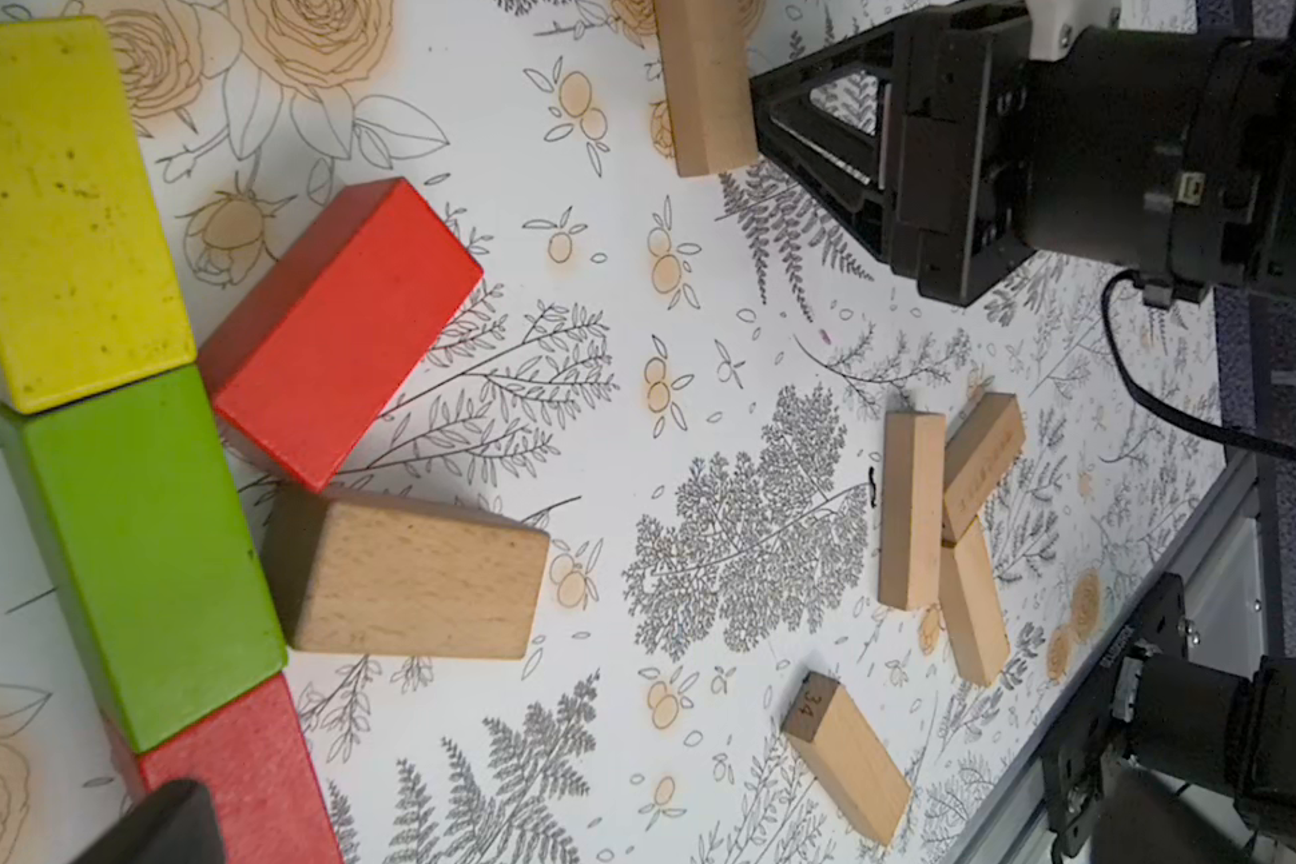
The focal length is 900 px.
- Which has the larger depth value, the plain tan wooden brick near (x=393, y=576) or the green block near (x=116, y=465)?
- Looks like the plain tan wooden brick.
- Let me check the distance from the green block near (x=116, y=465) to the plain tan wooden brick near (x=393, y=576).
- Just about 60 mm.
